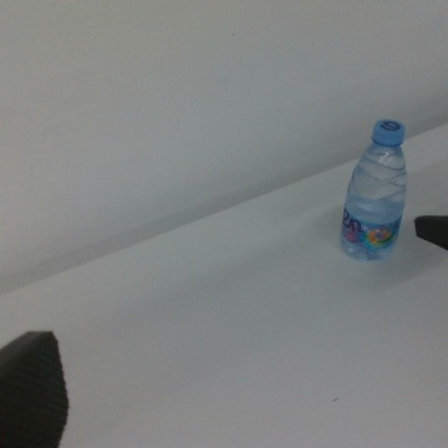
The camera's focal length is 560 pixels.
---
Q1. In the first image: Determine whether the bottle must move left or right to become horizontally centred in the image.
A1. left

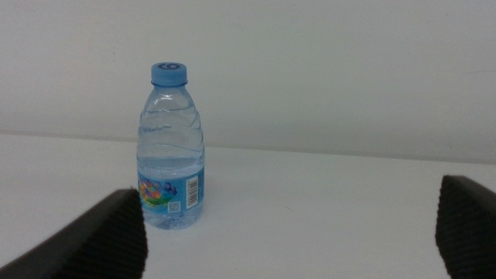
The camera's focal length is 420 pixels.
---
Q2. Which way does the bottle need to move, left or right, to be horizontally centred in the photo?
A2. right

